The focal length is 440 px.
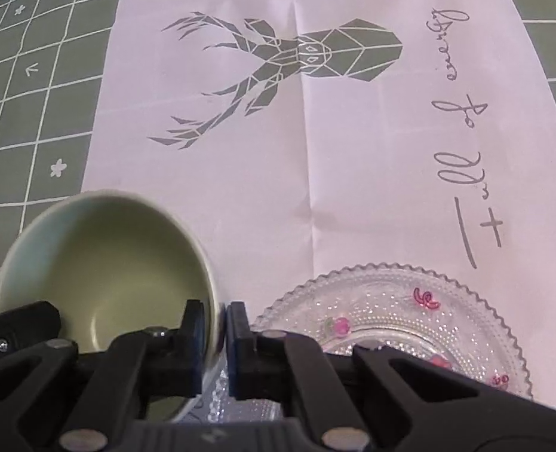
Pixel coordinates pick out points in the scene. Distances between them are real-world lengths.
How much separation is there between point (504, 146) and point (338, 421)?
0.206 m

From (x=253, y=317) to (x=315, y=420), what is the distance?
0.511 ft

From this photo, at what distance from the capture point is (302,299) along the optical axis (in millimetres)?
215

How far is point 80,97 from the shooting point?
0.287m

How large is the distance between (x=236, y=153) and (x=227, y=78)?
55 millimetres

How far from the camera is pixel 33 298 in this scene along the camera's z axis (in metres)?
0.157

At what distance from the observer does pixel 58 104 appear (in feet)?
0.953

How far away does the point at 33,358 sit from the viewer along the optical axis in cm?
7.8

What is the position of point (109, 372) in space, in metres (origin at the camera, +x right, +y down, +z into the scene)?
(-0.031, 0.028, 0.076)

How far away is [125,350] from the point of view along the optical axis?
0.290 feet

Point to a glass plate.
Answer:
[396, 317]

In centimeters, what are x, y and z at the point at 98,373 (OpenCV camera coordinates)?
(-3.2, 2.8, 7.5)

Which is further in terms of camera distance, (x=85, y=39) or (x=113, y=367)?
(x=85, y=39)

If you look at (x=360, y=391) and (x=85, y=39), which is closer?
(x=360, y=391)

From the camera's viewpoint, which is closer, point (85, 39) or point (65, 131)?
point (65, 131)

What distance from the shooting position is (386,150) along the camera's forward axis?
23.3 cm

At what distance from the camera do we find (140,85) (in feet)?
0.917

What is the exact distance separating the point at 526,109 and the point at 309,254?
5.97 inches
